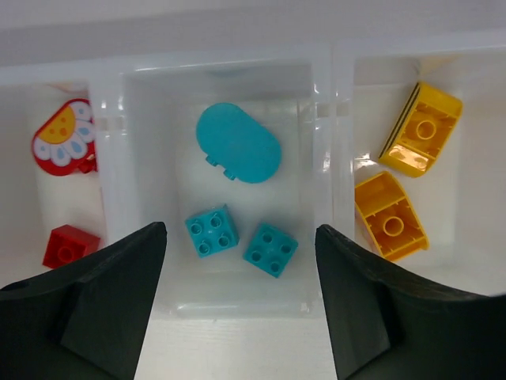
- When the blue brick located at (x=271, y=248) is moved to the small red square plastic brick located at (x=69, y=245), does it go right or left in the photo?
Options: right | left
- left
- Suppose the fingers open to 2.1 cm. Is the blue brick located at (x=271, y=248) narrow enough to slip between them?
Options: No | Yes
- No
